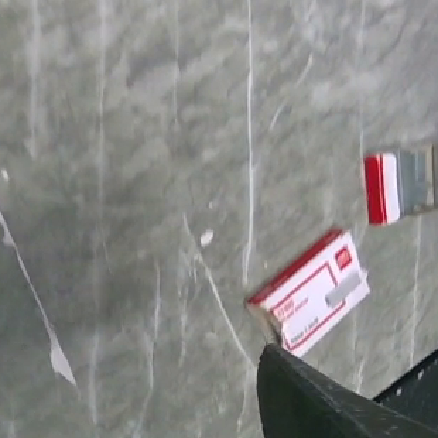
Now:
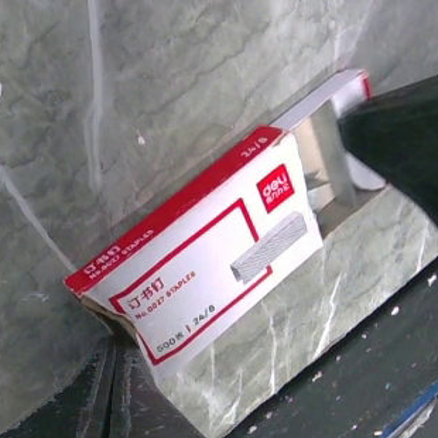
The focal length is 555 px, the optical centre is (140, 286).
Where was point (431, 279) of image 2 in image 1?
[420, 374]
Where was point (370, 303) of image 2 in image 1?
[383, 382]
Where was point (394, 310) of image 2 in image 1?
[398, 391]
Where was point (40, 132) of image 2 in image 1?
[225, 255]
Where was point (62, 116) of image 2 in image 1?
[234, 249]
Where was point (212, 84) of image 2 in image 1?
[298, 242]
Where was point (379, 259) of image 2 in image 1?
[386, 353]
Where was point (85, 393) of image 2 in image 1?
on the gripper
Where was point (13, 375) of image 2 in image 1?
[195, 379]
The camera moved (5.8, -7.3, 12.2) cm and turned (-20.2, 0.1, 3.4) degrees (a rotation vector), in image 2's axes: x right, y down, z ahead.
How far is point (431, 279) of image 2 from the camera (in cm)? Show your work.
Match in image 1: (420, 374)
Lens distortion: small
Corrected for the turn = (420, 374) rotated by (20.2, -0.1, -3.4) degrees = (421, 159)
Parallax in y = 159 - 279 = -120 px
Pixels from centre = 159 - 286 = -127 px
Depth = (focal length * move down - pixels from centre * move ahead) / parallax = (555 * (-7.3) - (-127) * 12.2) / (-120) = (-4051.5 - (-1549.4)) / (-120) = -2502.1 / (-120) = 20.9 cm
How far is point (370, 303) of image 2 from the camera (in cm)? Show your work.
Match in image 1: (383, 382)
Lens distortion: small
Corrected for the turn = (383, 382) rotated by (20.2, -0.1, -3.4) degrees = (383, 170)
Parallax in y = 170 - 303 = -133 px
Pixels from centre = 170 - 286 = -116 px
Depth = (focal length * move down - pixels from centre * move ahead) / parallax = (555 * (-7.3) - (-116) * 12.2) / (-133) = (-4051.5 - (-1415.2)) / (-133) = -2636.3 / (-133) = 19.8 cm
